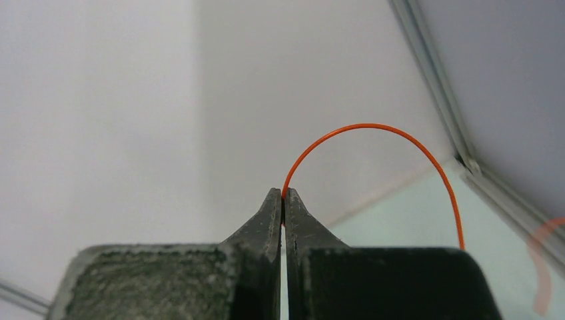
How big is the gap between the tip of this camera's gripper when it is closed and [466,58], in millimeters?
438

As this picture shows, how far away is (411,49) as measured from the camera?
54.9cm

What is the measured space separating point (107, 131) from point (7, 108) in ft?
0.58

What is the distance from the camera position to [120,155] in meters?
0.62

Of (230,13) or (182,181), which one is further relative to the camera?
(182,181)

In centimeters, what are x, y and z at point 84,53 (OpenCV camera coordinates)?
(-35.9, -19.4, 50.8)

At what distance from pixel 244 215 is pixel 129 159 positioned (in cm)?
29.3

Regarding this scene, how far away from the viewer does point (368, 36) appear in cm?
53.3

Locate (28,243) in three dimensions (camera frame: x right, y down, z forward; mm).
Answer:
(-654, 208, 723)

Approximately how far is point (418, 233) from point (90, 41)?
715 millimetres

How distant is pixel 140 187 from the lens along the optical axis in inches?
26.03

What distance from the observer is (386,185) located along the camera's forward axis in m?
0.70

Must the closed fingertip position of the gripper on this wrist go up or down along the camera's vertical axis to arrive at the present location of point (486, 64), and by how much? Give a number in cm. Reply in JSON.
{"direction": "up", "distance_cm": 15.3}

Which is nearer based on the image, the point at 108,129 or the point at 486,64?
the point at 486,64

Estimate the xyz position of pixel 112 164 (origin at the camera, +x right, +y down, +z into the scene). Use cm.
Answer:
(-37.9, 0.7, 62.7)

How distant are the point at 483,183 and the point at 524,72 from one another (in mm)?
312

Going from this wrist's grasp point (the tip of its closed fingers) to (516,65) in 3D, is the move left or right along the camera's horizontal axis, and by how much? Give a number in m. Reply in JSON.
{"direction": "right", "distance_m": 0.280}

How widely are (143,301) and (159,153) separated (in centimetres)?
64.4

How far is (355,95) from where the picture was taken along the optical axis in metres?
0.59

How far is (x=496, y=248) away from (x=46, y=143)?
877 mm

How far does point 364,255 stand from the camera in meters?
0.03

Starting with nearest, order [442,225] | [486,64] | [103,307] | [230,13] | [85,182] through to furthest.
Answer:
[103,307], [486,64], [230,13], [442,225], [85,182]

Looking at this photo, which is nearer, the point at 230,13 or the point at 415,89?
the point at 230,13

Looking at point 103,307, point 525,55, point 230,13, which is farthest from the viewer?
point 230,13

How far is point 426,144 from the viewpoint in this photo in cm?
65.5

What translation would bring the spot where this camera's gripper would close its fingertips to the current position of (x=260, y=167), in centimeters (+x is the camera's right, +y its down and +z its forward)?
(-5.6, -0.4, 50.5)

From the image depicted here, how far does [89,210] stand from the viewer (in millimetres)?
685
